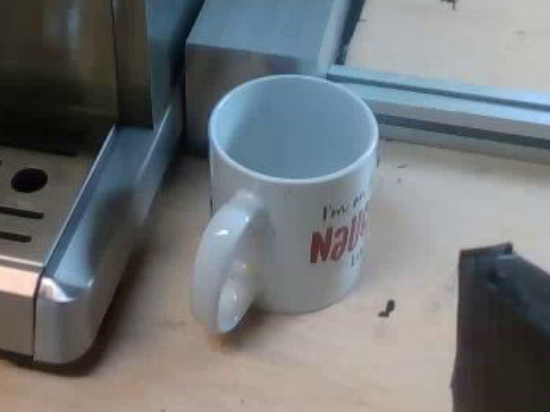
how long is the white mug at (x=290, y=138)
(Unit: millimeters) A rough figure will do. Return JSON.
Answer:
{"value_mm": 121}
How wide do my fingers need to spread to hold the white mug at (x=290, y=138), in millimeters? A rough figure will do. Return JSON.
Answer:
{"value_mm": 74}
depth of the white mug at (x=290, y=138)
(Unit: millimeters) A rough figure will do. Return JSON.
Answer:
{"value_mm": 513}
